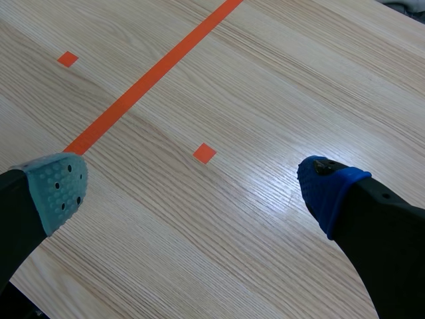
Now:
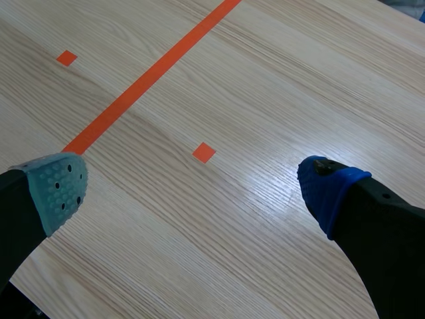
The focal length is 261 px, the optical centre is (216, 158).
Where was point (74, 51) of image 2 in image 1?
[74, 52]
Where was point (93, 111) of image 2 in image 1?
[94, 112]
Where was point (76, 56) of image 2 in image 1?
[77, 57]
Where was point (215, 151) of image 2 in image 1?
[216, 151]
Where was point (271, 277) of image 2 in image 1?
[271, 278]
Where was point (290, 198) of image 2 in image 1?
[290, 198]
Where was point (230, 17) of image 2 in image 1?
[231, 18]
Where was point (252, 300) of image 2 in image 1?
[253, 300]
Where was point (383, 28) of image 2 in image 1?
[383, 29]
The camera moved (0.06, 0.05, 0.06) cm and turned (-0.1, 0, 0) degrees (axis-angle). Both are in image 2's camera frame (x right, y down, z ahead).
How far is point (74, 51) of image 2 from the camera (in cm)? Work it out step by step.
In image 1: (74, 52)
Lens distortion: small
Corrected for the turn = (74, 52) rotated by (0.1, 0, 0) degrees = (74, 51)
Parallax in x = 74 - 74 = 0 px, too small to triangulate
Depth by eye ≈ 33.3 cm
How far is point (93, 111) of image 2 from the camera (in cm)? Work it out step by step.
In image 1: (94, 112)
Lens distortion: small
Corrected for the turn = (94, 112) rotated by (0.1, 0, 0) degrees = (94, 112)
Parallax in x = 94 - 93 = 1 px, too small to triangulate
Depth by eye ≈ 30.4 cm
